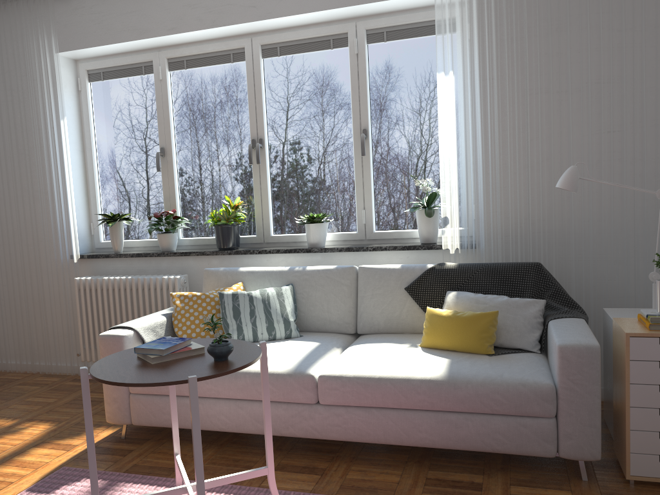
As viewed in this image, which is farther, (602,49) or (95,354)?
(95,354)

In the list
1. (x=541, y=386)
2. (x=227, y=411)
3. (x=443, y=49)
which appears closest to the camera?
(x=541, y=386)

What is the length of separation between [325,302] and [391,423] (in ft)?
3.29

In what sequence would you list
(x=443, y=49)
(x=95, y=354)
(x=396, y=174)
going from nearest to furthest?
(x=443, y=49), (x=396, y=174), (x=95, y=354)

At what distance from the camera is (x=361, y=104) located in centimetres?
384

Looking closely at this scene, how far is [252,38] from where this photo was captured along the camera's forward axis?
13.2 ft

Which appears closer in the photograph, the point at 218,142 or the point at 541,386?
the point at 541,386

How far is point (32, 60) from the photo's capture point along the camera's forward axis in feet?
13.9

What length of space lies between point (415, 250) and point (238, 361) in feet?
6.08

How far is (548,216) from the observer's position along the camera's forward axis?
3283 mm

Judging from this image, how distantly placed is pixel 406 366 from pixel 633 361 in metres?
0.94

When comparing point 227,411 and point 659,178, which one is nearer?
point 227,411

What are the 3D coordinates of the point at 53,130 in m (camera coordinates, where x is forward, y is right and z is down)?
(4.26, -2.06, -0.95)

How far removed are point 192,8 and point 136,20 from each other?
0.45 metres

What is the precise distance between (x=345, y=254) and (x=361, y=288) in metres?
0.44

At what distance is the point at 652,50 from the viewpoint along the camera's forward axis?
9.99ft

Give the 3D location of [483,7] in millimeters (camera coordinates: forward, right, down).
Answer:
(3269, 876, -1430)

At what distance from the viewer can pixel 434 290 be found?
10.5 feet

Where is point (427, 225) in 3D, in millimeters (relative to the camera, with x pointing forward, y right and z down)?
(3620, 619, -204)

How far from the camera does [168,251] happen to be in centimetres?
419

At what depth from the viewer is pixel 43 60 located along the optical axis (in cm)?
419

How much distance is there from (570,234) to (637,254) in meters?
0.37

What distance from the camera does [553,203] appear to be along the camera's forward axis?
130 inches
